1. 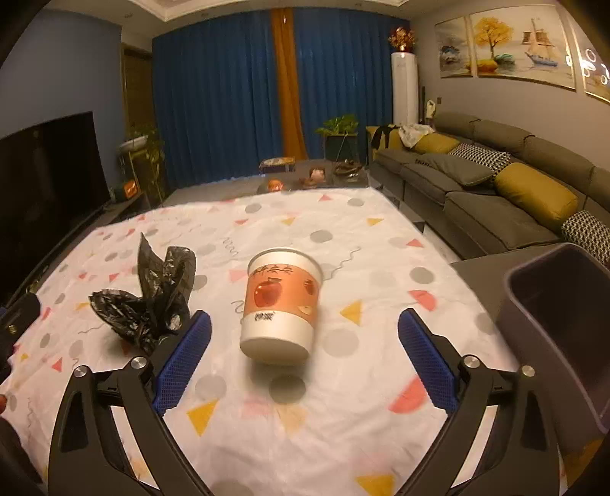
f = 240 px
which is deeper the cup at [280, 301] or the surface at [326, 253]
The surface at [326, 253]

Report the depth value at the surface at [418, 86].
93.2 in

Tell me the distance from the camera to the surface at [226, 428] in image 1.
5.0 in

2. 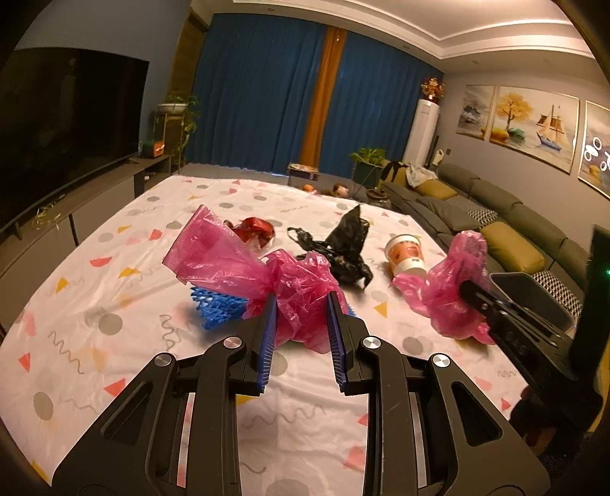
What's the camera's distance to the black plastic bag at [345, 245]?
14.1 in

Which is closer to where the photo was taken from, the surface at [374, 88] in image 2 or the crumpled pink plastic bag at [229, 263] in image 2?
The crumpled pink plastic bag at [229, 263] in image 2

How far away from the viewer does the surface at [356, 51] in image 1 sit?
86.5 in

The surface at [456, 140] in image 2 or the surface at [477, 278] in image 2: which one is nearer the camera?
The surface at [477, 278] in image 2

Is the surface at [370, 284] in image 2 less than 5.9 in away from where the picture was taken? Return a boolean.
False

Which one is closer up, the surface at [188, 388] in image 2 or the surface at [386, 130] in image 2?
The surface at [188, 388] in image 2

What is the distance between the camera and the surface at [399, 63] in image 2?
95.2 in

